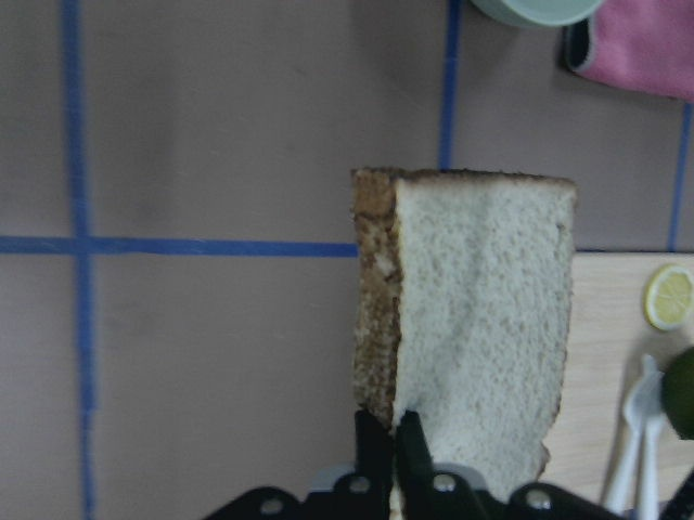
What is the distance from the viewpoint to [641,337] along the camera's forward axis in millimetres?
442

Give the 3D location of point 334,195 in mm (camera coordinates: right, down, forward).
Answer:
(-10, -44, 343)

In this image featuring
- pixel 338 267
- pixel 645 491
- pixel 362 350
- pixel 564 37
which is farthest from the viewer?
pixel 645 491

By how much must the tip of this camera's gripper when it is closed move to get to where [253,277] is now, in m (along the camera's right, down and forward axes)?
(-0.075, -0.046, 0.174)

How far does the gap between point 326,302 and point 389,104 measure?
0.144 meters

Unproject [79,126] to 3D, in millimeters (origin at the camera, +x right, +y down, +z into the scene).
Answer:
(-154, -77, 288)

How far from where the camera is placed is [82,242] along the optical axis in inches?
11.73

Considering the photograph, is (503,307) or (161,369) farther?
(161,369)

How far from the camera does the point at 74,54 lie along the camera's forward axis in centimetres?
28.1

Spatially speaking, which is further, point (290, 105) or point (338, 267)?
point (338, 267)

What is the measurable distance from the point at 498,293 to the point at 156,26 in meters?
0.253

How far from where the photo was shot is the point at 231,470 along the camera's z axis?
35.0 centimetres

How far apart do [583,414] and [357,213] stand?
37.9 cm

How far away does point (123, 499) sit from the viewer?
1.081 feet

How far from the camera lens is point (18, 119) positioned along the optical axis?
10.93 inches

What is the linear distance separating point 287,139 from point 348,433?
0.713ft

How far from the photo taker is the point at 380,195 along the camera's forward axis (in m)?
0.136

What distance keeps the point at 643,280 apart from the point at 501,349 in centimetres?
33.7

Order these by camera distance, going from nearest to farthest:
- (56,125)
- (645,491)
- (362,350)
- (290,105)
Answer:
1. (362,350)
2. (56,125)
3. (290,105)
4. (645,491)

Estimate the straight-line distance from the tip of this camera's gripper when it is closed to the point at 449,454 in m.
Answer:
0.022

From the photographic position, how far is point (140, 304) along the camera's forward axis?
314mm

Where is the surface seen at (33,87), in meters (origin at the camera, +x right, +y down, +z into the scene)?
(-0.175, -0.096, 0.277)

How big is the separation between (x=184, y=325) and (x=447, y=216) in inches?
9.16

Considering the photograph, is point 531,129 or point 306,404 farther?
point 531,129

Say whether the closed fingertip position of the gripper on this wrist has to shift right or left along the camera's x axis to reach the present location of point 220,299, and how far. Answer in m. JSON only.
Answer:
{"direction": "left", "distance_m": 0.096}

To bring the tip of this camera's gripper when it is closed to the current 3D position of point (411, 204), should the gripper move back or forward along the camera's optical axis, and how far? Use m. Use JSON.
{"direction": "back", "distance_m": 0.026}

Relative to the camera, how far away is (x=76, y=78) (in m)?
0.283
